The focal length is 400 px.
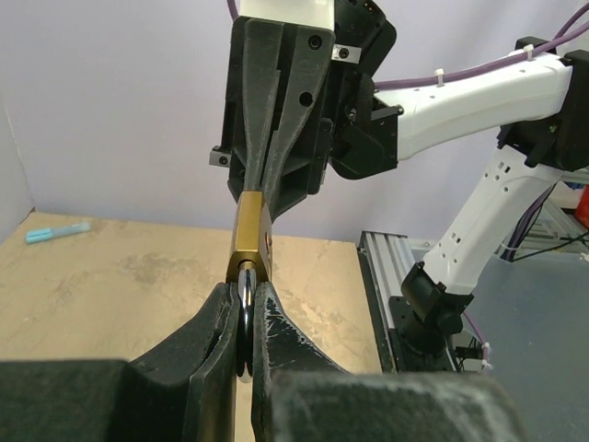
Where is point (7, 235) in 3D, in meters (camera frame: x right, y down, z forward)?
(-0.572, 0.028, 0.747)

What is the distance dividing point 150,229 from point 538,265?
82.4 cm

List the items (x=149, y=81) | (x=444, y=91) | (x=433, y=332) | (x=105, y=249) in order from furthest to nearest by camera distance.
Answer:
1. (x=105, y=249)
2. (x=149, y=81)
3. (x=433, y=332)
4. (x=444, y=91)

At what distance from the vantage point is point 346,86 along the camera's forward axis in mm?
320

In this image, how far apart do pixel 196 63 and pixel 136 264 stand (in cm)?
38.2

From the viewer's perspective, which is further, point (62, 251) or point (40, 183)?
point (40, 183)

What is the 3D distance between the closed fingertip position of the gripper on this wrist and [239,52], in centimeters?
15.3

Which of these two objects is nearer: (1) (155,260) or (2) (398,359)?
(2) (398,359)

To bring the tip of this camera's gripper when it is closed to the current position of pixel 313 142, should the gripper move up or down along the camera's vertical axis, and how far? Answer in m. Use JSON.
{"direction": "up", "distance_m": 0.075}

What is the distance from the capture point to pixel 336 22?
0.29 meters

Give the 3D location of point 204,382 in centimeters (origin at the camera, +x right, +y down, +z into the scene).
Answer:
(-1.3, 2.4, 5.7)

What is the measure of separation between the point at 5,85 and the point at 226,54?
426 millimetres

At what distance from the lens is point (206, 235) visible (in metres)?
0.82

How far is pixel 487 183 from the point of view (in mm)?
491

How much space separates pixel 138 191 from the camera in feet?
2.69

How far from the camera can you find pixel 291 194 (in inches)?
9.62

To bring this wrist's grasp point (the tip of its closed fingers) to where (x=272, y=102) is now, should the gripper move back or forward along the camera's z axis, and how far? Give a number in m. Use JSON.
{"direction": "forward", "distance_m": 0.068}

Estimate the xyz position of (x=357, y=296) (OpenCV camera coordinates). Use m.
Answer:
(0.114, 0.139, 0.731)

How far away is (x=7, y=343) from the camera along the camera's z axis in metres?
0.55

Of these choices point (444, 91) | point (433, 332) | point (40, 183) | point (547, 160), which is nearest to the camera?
point (444, 91)

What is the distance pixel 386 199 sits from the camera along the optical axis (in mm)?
845

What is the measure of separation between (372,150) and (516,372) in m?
0.49

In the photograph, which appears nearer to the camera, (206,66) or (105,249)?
(206,66)

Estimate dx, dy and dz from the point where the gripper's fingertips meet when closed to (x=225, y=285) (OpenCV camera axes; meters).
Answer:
(-0.007, -0.004, -0.013)

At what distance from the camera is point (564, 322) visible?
72.7 centimetres

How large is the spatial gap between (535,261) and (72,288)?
0.92 m

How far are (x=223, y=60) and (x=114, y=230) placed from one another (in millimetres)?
407
